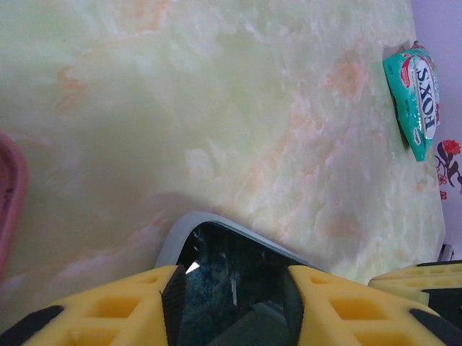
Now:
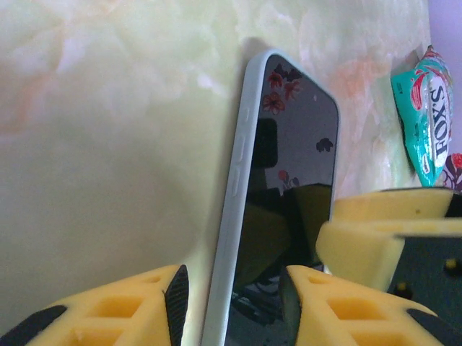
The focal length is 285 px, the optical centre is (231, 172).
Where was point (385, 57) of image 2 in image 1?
[377, 43]
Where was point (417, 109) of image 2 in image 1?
[406, 87]
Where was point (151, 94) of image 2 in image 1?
[220, 27]
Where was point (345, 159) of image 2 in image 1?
[348, 114]
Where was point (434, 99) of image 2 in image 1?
[420, 78]
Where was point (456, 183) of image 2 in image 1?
[448, 168]
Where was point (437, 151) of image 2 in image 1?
[426, 124]
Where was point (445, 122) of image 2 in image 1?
[431, 100]
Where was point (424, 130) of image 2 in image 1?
[414, 106]
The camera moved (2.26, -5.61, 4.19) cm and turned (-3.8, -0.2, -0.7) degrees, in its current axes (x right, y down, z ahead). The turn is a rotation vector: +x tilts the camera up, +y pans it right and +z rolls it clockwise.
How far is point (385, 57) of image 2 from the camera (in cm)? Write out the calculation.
In image 1: (377, 43)
Lens distortion: small
Without the rotation = (377, 43) rotated by (3.8, 0.2, 0.7) degrees = (385, 21)
Shift in y = 21 − 57 = -36 px
Pixels from centre = 21 − 172 = -151 px
Depth = (focal length × move down − pixels from centre × move ahead) ÷ shift = (285 × (-5.61) − (-151) × 4.19) ÷ (-36) = (-1598.85 − (-632.69)) ÷ (-36) = -966.16 ÷ (-36) = 26.8 cm
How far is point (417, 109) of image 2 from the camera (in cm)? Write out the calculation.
In image 1: (406, 87)
Lens distortion: small
Without the rotation = (406, 87) rotated by (3.8, 0.2, 0.7) degrees = (412, 68)
Shift in y = 68 − 109 = -41 px
Pixels from centre = 68 − 172 = -104 px
Depth = (focal length × move down − pixels from centre × move ahead) ÷ shift = (285 × (-5.61) − (-104) × 4.19) ÷ (-41) = (-1598.85 − (-435.76)) ÷ (-41) = -1163.09 ÷ (-41) = 28.4 cm
